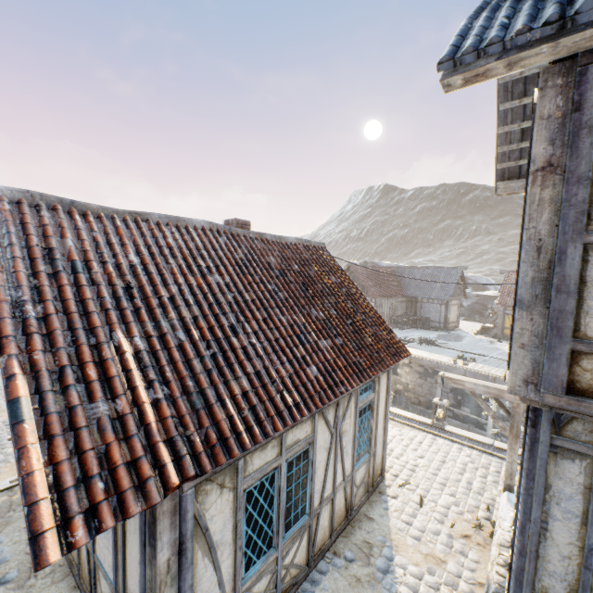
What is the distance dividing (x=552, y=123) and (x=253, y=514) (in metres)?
5.37

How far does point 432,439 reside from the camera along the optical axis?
9320mm

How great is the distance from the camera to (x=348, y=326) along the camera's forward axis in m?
7.03

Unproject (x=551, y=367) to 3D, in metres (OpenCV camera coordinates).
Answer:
(2.26, 0.63, 2.63)

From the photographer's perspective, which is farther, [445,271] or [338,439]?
[445,271]

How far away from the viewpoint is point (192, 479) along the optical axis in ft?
10.00

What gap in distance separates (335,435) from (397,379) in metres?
15.6

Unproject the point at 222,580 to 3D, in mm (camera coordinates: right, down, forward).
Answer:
(-879, 3388, 3537)

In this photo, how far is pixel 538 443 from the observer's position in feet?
10.5

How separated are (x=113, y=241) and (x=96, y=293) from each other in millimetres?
1084

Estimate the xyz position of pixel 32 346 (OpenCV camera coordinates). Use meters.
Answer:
(-2.60, 0.50, 2.93)

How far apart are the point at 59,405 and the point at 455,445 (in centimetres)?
1010

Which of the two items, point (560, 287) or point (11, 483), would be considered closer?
point (560, 287)

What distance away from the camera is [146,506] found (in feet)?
8.66

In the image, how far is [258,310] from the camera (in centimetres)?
543

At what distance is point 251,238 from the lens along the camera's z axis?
712 centimetres

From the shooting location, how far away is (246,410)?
151 inches

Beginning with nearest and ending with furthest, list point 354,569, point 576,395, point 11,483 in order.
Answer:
point 576,395
point 354,569
point 11,483

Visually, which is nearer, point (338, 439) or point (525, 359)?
point (525, 359)

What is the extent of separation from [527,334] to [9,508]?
9677 mm

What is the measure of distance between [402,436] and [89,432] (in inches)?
358

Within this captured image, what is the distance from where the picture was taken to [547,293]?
2.69 metres

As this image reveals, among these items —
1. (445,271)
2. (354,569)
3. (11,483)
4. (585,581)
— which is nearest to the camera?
(585,581)
